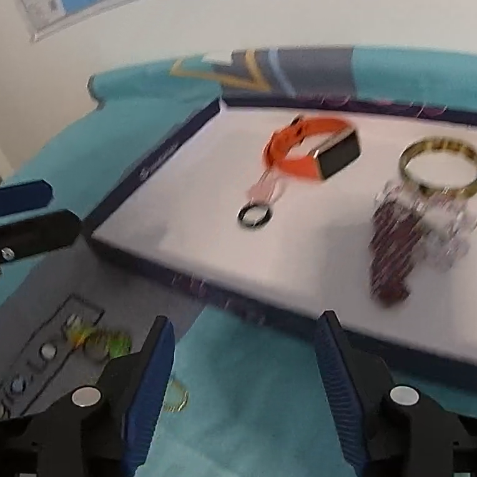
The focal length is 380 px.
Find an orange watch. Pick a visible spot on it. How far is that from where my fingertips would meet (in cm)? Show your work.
Where the fingertips would meet: at (246, 335), depth ≈ 12.9 cm
Orange watch: at (341, 149), depth ≈ 25.2 cm
Forward = object depth - fingertip depth = 25.2 - 12.9 = 12.3 cm
Right of the fingertips ≈ 6.6 cm
Down from the fingertips ≈ -9.1 cm
Straight-line distance = sqrt(forward^2 + right^2 + down^2) = sqrt(12.3^2 + 6.6^2 + (-9.1)^2) = 16.7 cm
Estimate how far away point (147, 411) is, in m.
0.083
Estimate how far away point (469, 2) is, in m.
0.236
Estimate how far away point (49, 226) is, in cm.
16.1
